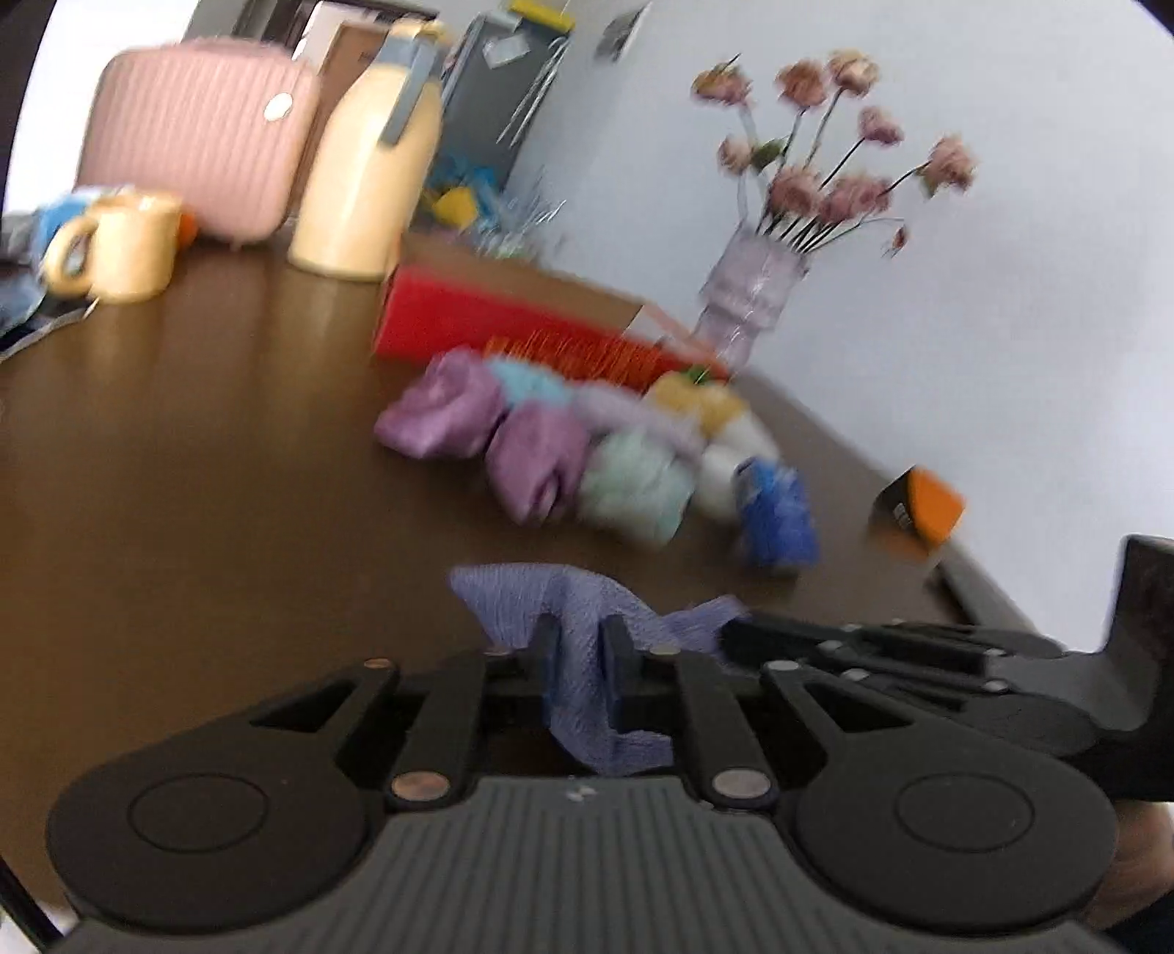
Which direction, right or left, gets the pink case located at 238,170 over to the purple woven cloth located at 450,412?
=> right
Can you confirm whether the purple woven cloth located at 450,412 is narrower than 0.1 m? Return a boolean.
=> True
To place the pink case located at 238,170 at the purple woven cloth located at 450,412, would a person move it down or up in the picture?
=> down
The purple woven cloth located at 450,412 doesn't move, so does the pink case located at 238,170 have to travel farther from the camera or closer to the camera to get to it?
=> closer
